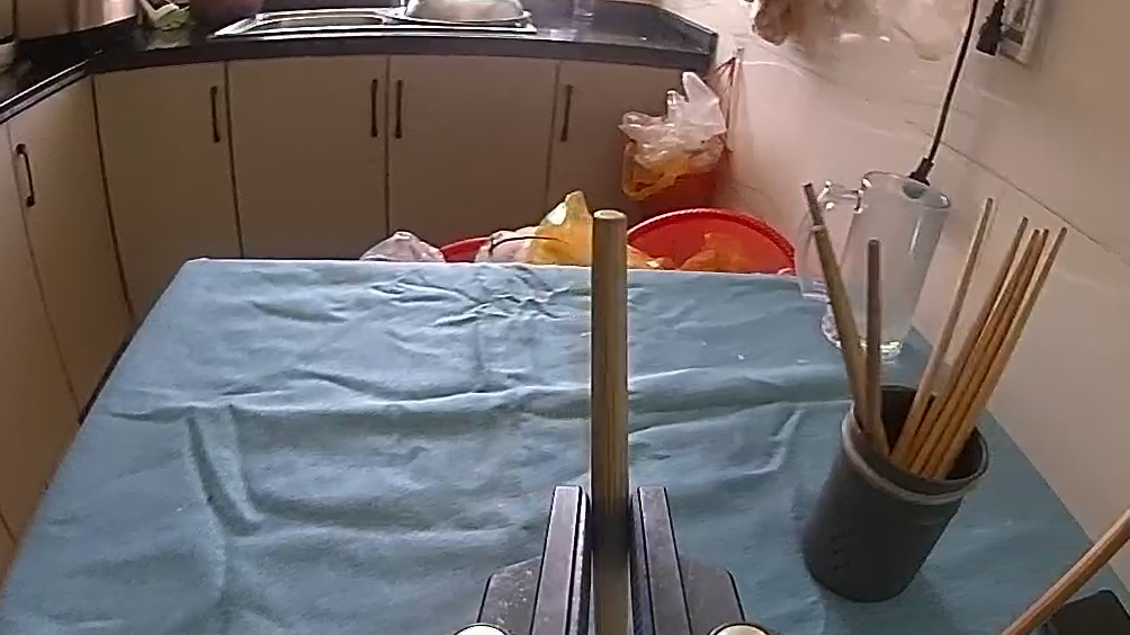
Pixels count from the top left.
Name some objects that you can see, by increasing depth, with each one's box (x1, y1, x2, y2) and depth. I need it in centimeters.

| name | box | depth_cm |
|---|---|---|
| dark gray cup | [801, 386, 989, 602] | 33.1 |
| clear glass pitcher | [797, 171, 951, 359] | 53.1 |
| white plastic bag | [361, 231, 443, 262] | 96.8 |

